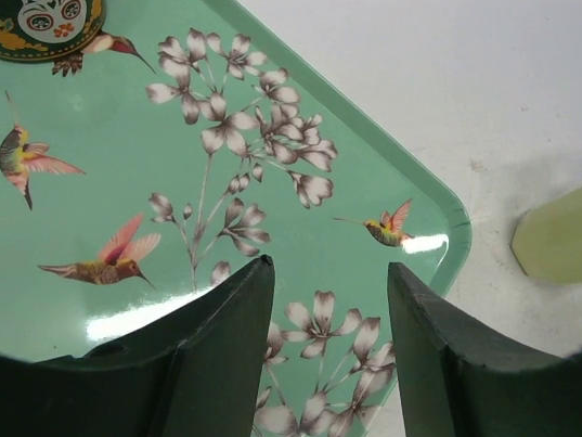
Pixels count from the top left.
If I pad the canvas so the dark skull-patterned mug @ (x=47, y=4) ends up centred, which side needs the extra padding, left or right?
Left.

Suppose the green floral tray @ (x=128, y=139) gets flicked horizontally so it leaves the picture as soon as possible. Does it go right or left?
Left.

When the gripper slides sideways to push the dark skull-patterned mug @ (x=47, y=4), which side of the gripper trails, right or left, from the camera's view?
Right.

